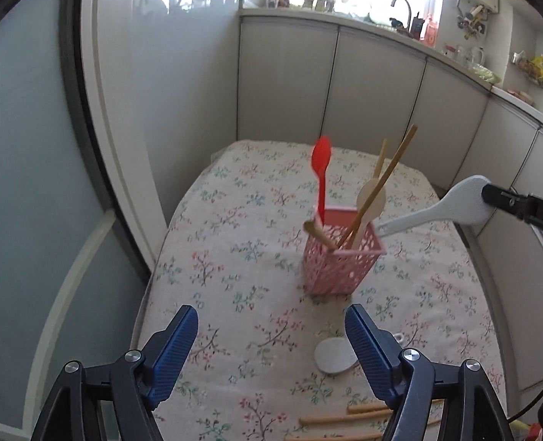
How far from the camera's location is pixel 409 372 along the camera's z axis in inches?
2.27

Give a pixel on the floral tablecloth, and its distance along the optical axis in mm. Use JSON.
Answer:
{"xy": [233, 252], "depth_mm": 352}

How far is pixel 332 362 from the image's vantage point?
0.24 m

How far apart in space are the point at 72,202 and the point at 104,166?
0.05 m

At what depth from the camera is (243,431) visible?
0.577ft

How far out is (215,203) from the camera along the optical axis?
427 mm

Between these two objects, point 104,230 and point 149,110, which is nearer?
point 104,230

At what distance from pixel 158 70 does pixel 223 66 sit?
42.9cm

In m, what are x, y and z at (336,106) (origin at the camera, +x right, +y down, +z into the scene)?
(0.287, -0.520, 0.947)

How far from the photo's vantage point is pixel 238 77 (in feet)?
3.03

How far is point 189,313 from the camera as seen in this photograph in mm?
100

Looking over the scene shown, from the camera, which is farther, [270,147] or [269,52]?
[269,52]

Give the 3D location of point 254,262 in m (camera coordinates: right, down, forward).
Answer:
(-0.026, 0.061, 0.344)

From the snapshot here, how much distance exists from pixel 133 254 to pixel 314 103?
0.97m

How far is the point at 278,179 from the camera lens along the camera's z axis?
511 mm

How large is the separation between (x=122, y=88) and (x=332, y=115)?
97.1 cm

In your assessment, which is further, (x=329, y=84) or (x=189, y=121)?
(x=329, y=84)

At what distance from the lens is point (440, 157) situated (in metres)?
0.98
